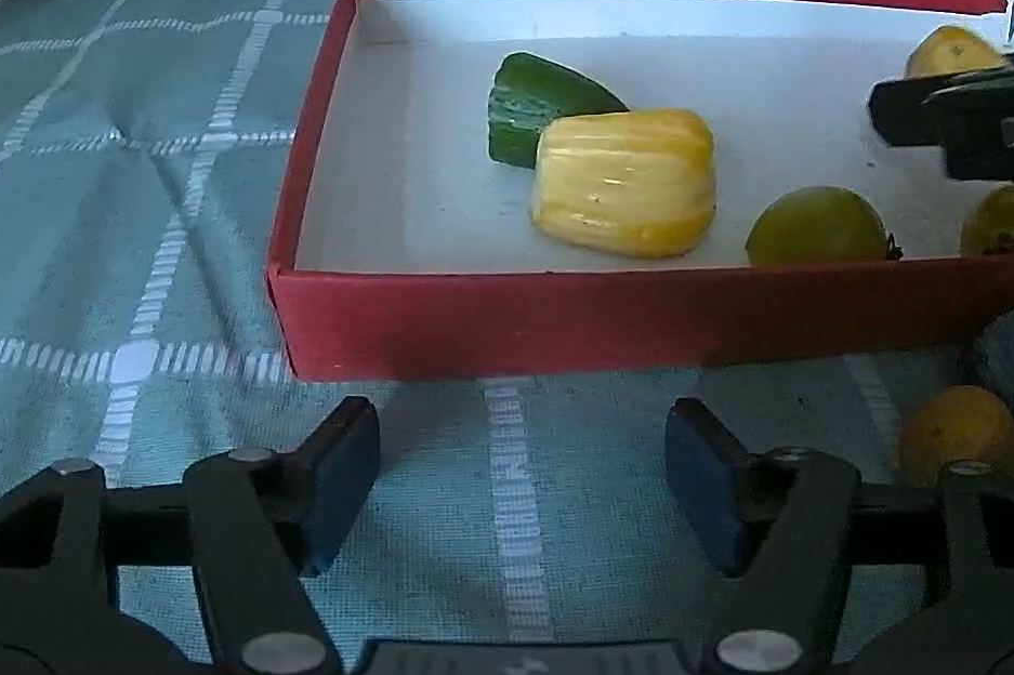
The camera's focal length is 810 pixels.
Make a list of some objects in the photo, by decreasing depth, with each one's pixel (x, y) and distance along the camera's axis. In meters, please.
- green cucumber: [528, 91], 0.229 m
- brown round fruit: [950, 49], 0.212 m
- yellow corn piece: [640, 184], 0.203 m
- green round fruit: [812, 224], 0.186 m

